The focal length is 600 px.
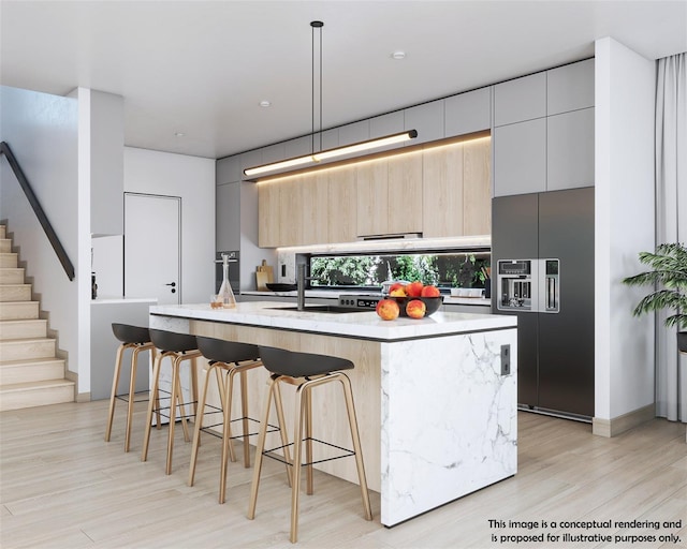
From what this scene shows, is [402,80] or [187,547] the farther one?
[402,80]

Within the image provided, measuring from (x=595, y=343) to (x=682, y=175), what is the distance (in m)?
1.49

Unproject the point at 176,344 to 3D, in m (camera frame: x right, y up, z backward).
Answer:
(-1.00, -0.42, -3.60)

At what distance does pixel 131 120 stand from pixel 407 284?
4473mm

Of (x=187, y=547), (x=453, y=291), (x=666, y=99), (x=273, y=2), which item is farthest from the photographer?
(x=453, y=291)

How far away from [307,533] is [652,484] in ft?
6.32

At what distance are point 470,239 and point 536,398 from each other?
1.64m

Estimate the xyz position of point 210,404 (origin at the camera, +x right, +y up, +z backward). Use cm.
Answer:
(-96, -94, -432)

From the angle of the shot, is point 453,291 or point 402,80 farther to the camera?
point 453,291

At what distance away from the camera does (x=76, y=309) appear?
536 centimetres

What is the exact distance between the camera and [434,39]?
4.23 metres

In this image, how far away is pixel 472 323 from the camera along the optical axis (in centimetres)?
307

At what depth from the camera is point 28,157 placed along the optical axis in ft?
21.7

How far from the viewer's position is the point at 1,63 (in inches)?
184

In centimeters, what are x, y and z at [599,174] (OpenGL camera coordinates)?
(182, 71, -425)

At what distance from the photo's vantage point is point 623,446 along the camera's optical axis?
13.0 feet

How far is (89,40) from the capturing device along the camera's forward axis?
14.0ft

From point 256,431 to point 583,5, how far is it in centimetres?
339

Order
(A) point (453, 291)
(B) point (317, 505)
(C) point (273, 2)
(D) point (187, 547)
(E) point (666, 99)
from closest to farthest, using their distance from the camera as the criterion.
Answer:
(D) point (187, 547)
(B) point (317, 505)
(C) point (273, 2)
(E) point (666, 99)
(A) point (453, 291)

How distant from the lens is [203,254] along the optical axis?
27.4 feet

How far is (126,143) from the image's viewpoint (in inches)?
293

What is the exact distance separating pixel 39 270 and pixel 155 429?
2.93 metres

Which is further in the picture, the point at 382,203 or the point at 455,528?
the point at 382,203
